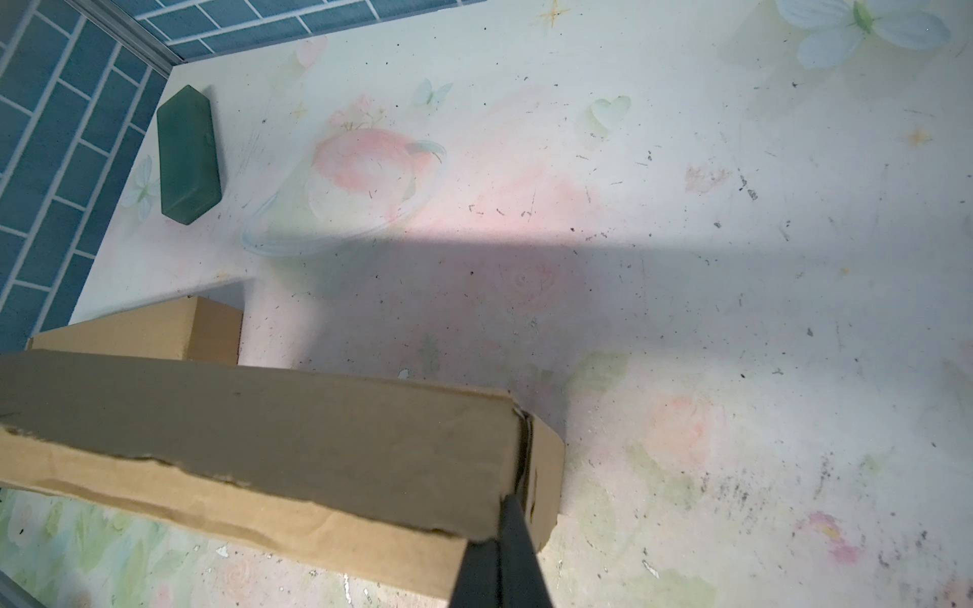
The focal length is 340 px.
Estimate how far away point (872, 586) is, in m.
0.192
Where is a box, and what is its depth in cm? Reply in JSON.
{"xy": [184, 328], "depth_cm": 33.7}
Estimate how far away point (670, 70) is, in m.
0.304
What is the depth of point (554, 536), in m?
0.245
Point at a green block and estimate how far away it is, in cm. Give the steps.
Position in the image: (184, 119)
Edge pixels: (159, 156), (216, 153)
Size in pixels = sqrt((216 - 159)^2 + (156 - 153)^2) = 57 px
True size: about 7.7 cm
Distance = focal length * true size / size in pixels = 340 * 7.7 / 57 = 45.9 cm
